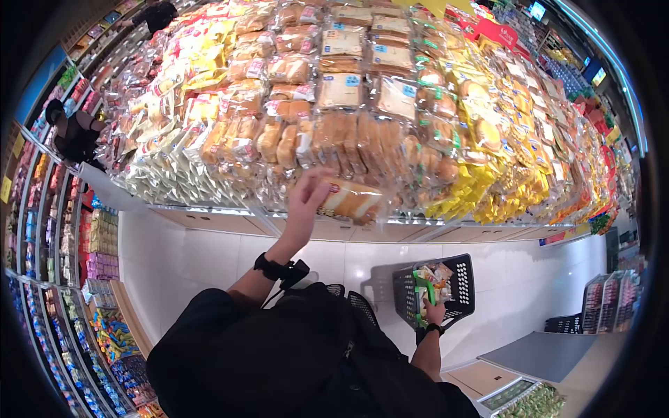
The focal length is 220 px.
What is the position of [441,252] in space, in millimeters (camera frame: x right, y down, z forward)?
(920, 370, 1524)

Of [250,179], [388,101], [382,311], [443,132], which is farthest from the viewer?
[382,311]

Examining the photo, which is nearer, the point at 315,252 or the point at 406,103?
the point at 406,103

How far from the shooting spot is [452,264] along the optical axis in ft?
3.79

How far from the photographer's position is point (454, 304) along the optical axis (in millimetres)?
1068

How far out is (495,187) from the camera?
0.54 metres

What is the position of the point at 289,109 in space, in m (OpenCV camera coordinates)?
(-0.102, -0.262, 0.528)

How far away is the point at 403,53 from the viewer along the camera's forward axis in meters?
0.49

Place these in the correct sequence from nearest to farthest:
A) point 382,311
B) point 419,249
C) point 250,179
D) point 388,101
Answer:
1. point 388,101
2. point 250,179
3. point 382,311
4. point 419,249

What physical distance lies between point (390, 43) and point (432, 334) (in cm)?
91.1

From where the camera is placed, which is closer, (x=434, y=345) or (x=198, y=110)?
(x=434, y=345)

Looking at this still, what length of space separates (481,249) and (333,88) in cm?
189.0

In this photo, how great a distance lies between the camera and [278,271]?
38.9 centimetres

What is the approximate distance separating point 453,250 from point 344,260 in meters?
0.94

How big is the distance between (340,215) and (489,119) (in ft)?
1.61

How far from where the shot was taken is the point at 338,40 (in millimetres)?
499

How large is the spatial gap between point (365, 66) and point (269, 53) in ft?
0.97

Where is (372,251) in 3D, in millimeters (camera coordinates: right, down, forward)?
(323, 315, 1480)

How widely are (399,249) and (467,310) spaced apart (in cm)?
69.1

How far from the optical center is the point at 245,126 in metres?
0.49

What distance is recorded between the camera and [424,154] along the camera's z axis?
48.4cm

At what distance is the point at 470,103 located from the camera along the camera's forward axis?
0.44 meters

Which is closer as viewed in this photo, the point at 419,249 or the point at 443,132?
the point at 443,132
